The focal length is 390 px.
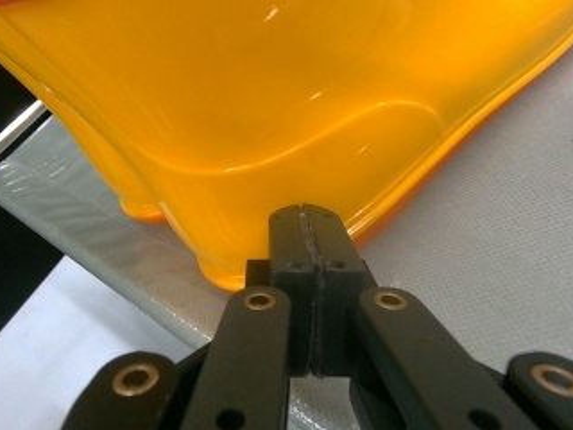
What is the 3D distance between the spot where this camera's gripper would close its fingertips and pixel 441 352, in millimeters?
59

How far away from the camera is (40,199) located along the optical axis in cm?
21.5

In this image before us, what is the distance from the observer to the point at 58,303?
439 millimetres

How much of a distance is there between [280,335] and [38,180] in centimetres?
23.7

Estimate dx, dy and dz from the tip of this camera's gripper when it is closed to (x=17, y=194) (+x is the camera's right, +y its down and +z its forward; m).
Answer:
(-0.167, -0.019, 0.115)

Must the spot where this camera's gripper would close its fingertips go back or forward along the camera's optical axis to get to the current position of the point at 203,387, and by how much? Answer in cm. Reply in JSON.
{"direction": "back", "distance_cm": 6.1}

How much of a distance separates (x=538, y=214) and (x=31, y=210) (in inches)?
9.87

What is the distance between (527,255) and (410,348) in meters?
0.128

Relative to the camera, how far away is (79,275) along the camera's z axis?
17.89 inches

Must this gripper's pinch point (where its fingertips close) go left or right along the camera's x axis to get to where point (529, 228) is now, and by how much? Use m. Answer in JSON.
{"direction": "right", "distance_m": 0.099}

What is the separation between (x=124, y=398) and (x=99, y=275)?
12.0 centimetres

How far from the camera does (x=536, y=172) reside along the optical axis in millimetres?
180

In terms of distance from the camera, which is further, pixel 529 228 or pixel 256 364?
pixel 529 228

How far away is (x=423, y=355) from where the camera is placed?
58mm

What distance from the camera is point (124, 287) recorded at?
148 mm

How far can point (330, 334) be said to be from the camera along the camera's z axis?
0.261ft

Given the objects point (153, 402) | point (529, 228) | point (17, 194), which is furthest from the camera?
point (17, 194)

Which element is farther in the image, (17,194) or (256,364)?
(17,194)

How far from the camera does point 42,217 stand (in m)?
0.199

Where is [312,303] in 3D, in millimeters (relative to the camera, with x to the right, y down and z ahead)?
(5, 18, 81)

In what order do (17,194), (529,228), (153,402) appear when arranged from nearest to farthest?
(153,402) < (529,228) < (17,194)

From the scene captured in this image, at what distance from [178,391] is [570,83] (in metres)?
0.231

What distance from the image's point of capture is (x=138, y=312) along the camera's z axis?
0.387 metres

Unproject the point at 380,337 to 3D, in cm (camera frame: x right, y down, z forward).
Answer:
(1.5, 2.0, 6.3)

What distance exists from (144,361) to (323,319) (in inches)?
1.42

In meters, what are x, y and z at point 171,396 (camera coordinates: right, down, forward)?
(-0.016, 0.025, 0.052)

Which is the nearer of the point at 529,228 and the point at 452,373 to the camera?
the point at 452,373
